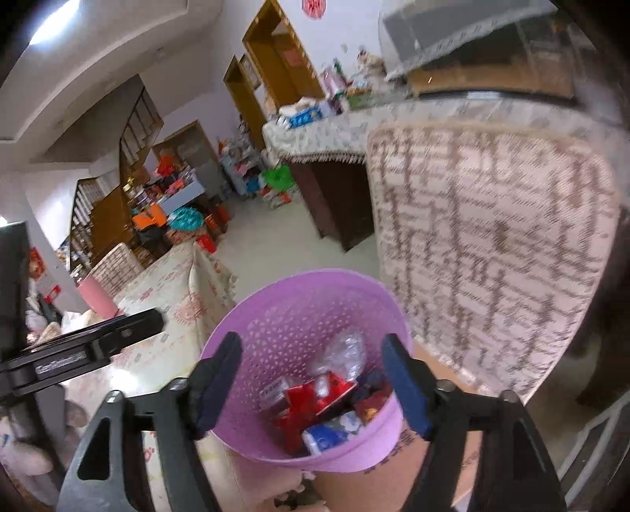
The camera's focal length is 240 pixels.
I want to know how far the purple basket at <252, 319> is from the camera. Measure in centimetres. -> 28.9 cm.
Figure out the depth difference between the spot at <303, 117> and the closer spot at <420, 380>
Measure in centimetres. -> Around 100.4 cm, I think.
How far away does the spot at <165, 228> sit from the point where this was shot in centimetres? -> Its depth is about 245.2 cm.
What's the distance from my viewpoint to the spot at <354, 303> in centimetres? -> It's 28.1 cm away.
